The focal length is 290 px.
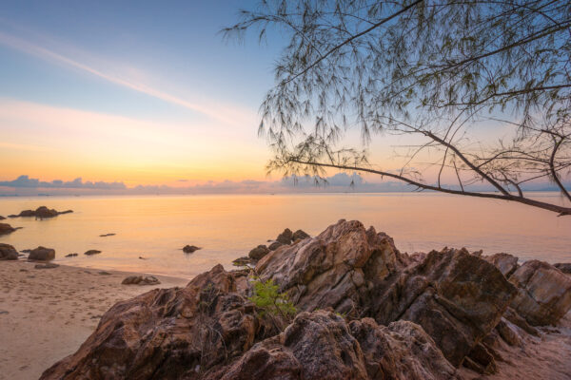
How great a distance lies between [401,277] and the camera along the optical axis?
20.0 ft

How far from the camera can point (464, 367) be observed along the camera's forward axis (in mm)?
5086

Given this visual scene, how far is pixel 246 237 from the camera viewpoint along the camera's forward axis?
36.2 m

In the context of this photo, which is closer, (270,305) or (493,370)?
(270,305)

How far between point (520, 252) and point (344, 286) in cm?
2580

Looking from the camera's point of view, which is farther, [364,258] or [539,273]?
[539,273]

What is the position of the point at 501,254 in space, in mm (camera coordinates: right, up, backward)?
(7297, -2175, -9977)

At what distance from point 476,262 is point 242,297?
463 centimetres

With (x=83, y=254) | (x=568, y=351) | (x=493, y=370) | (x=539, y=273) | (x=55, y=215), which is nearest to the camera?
(x=493, y=370)

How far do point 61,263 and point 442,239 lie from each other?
34.0 metres

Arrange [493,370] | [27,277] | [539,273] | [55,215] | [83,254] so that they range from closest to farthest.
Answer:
[493,370], [539,273], [27,277], [83,254], [55,215]

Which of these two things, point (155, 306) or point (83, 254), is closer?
point (155, 306)

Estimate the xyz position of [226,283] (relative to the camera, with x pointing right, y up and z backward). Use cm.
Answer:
(-114, -183, -575)

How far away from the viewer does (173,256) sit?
2616cm

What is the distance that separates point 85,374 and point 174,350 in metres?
1.05

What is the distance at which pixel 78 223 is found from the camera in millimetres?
51344

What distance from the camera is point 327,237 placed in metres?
7.36

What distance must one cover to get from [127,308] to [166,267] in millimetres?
19214

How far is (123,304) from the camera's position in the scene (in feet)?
16.1

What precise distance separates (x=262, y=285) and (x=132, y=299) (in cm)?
242

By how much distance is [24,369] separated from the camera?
619cm

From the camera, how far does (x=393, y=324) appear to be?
4.29 meters

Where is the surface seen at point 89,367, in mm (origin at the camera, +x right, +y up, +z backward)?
(-2314, -2100, -3486)
